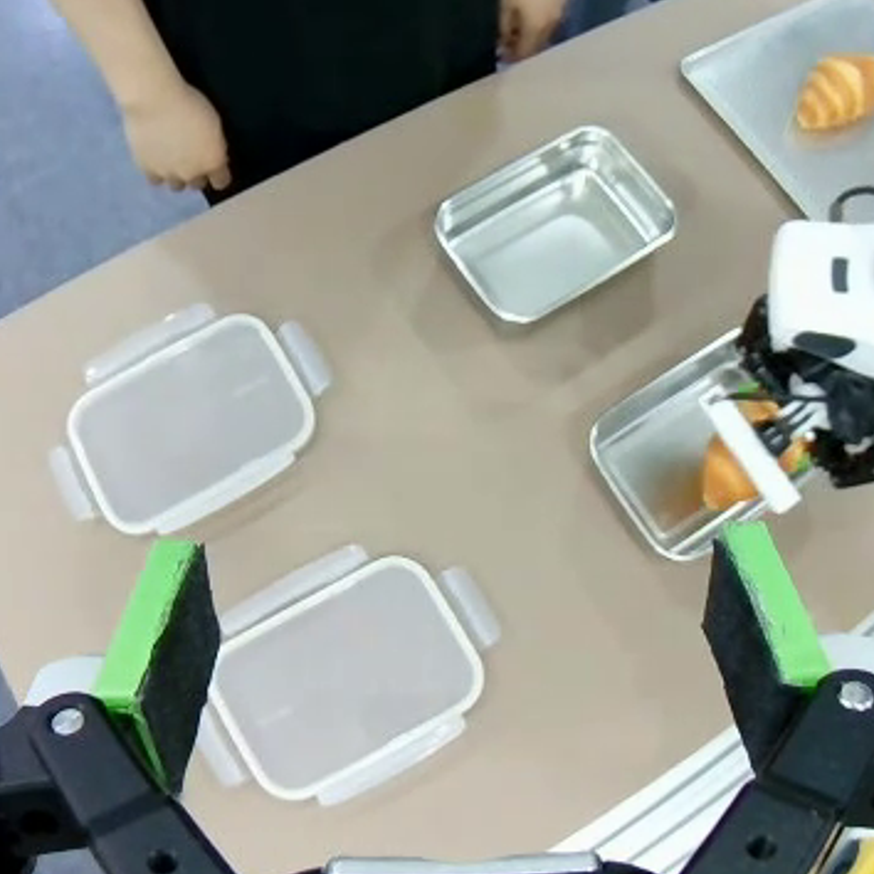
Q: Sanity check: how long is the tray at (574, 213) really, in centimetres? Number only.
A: 17.9
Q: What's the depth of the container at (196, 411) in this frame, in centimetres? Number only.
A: 69.3
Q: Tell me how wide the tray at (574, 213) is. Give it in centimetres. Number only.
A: 12.4
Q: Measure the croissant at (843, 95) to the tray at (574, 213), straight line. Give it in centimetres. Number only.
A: 30.5
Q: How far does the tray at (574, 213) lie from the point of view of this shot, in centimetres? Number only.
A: 79.2
